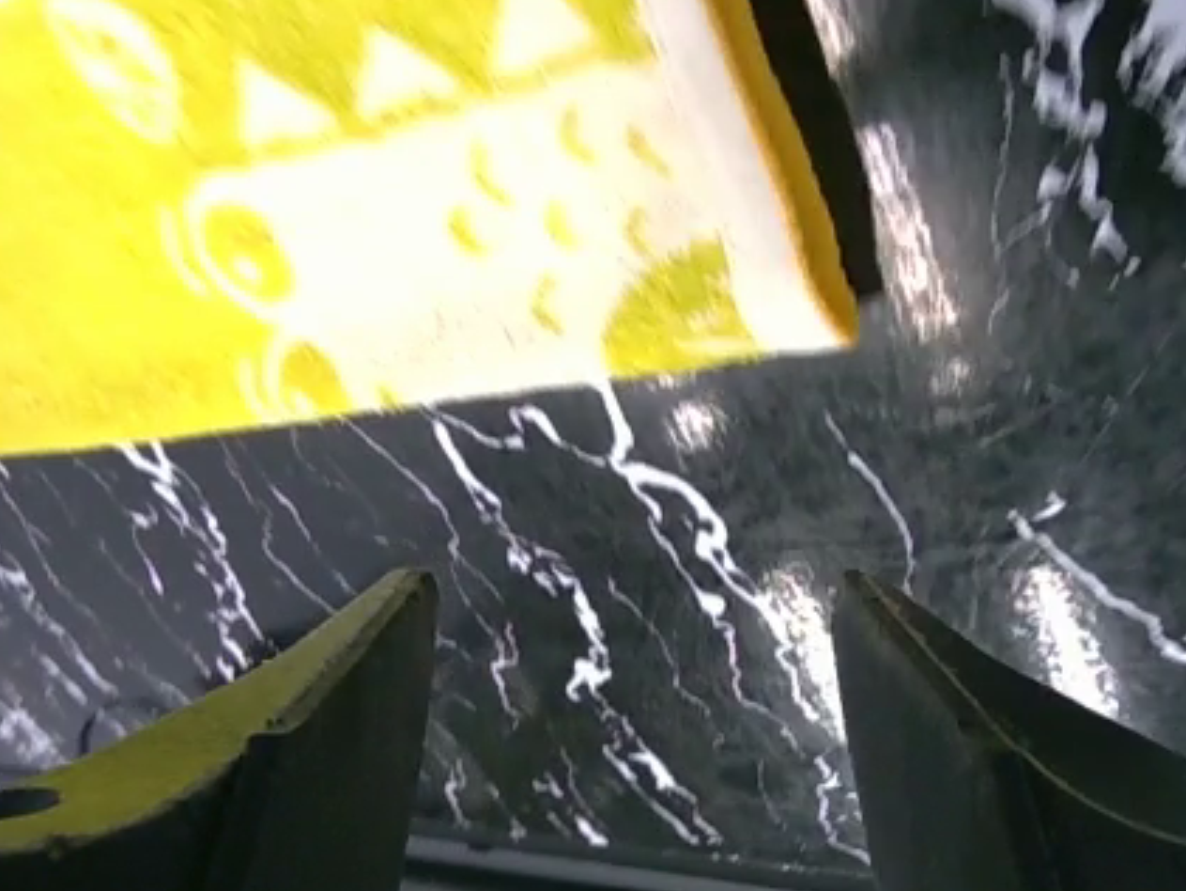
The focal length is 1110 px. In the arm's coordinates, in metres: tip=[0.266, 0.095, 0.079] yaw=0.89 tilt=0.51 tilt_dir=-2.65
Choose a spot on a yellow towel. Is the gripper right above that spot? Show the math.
Yellow towel: at (336, 85)
Where the gripper would land: (793, 365)
Error right in the picture ≈ -0.095 m
Error up in the picture ≈ 0.032 m
Picture right, in the arm's axes = (cos(yaw), sin(yaw)) = (cos(0.89), sin(0.89)) = (0.629, 0.777)
Picture up, in the arm's axes = (-sin(yaw), cos(yaw)) = (-0.777, 0.629)
Move = error right × picture right + error up × picture up = -0.095 × (0.629, 0.777) + 0.032 × (-0.777, 0.629) = (-0.085, -0.054) m
Goal = tip + move = (0.266, 0.095) + (-0.085, -0.054) = (0.181, 0.041) m
Distance to move = √((-0.085)² + (-0.054)²) = 0.101 m
Lined up (within 0.02 m)? 0.101 ≥ 0.02, so no
